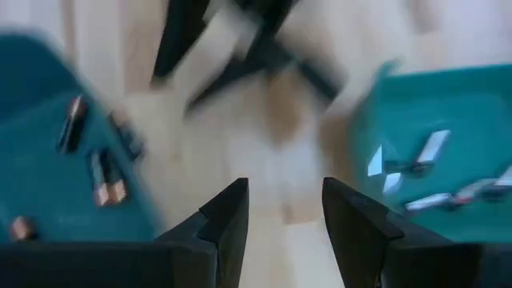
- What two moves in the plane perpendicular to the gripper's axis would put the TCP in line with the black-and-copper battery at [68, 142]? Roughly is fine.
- Left by 8 in, then down by 1 in.
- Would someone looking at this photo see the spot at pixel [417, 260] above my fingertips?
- No.
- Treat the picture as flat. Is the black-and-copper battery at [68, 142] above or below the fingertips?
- Above.
